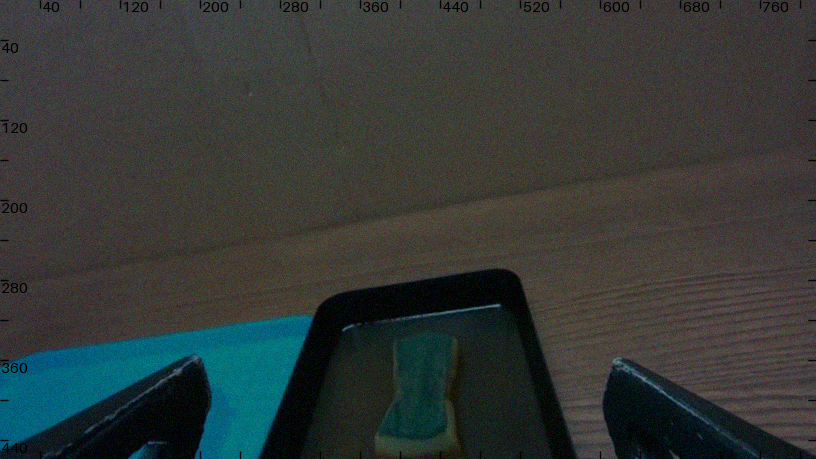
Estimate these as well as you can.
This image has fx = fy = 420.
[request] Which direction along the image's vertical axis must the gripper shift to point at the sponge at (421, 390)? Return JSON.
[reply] {"estimate": "down"}
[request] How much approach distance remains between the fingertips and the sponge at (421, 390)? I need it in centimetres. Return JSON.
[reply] {"estimate_cm": 14.3}
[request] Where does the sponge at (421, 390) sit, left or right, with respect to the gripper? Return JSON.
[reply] {"estimate": "right"}
